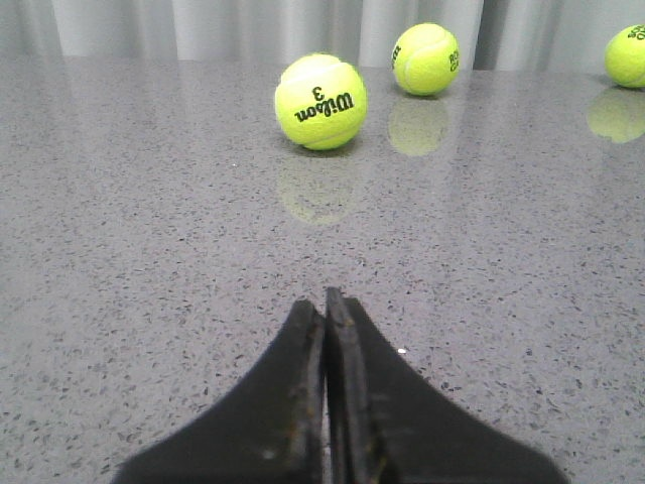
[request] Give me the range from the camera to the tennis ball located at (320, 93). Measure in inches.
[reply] about 13.5 inches
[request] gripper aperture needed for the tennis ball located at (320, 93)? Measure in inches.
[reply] about 2.6 inches
